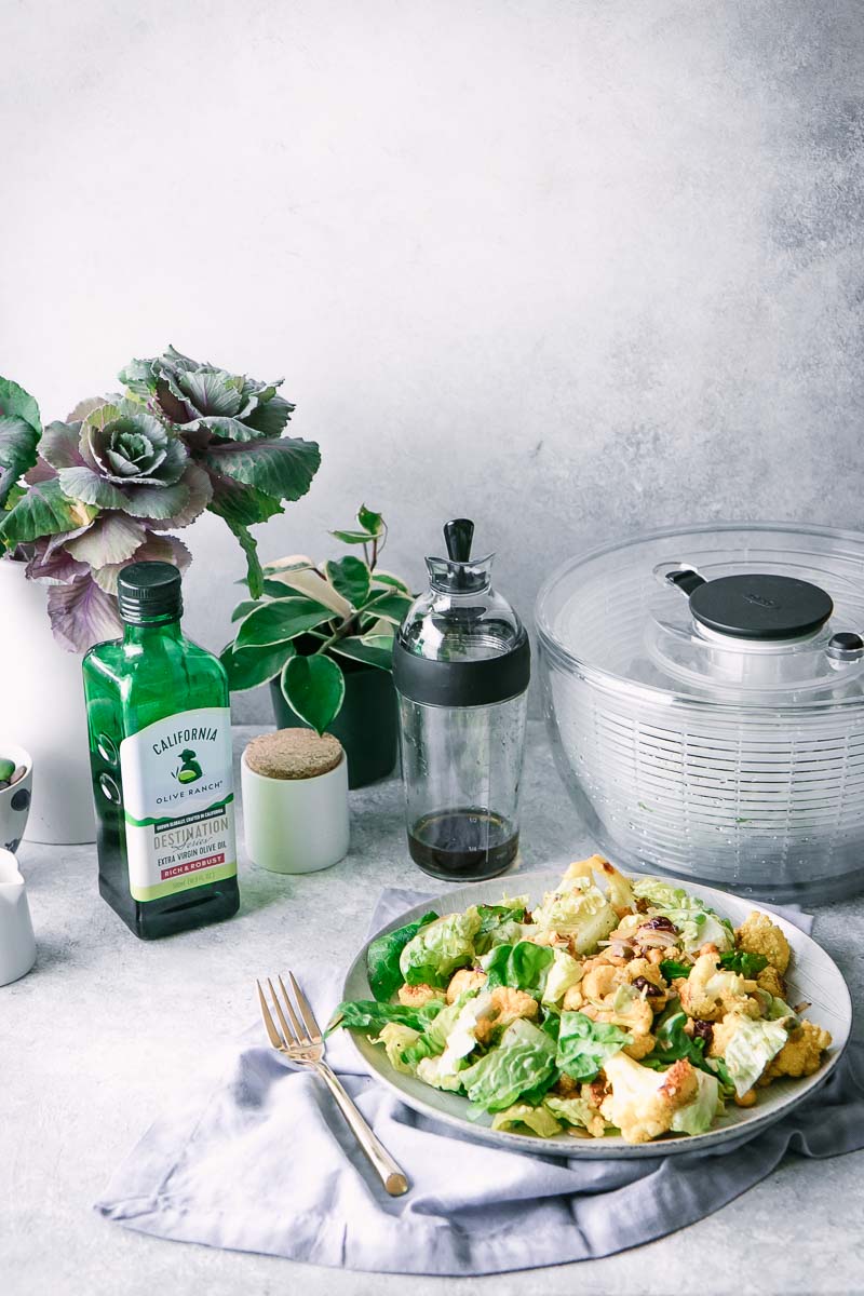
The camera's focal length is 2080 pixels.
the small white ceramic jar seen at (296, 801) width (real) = 2.6 in
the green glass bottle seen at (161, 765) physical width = 3.2 in
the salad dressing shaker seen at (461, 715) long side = 9.0 in
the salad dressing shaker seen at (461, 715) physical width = 3.1 in
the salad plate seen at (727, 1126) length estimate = 10.2 in
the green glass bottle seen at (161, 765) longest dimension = 8.5 in
